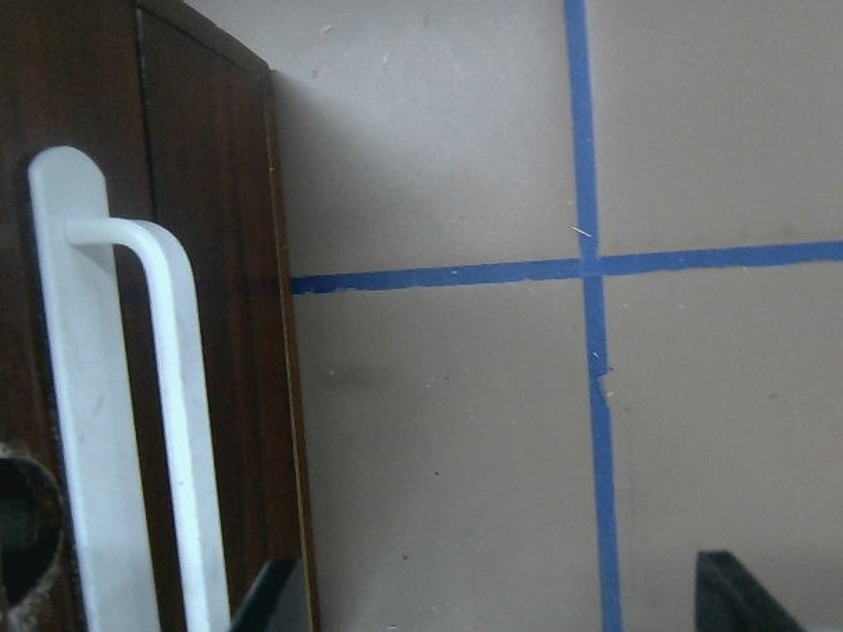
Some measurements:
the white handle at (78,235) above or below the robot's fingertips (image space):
Above.
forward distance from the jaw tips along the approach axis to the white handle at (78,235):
0.031 metres.
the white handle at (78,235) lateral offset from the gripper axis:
Left 0.117 metres.
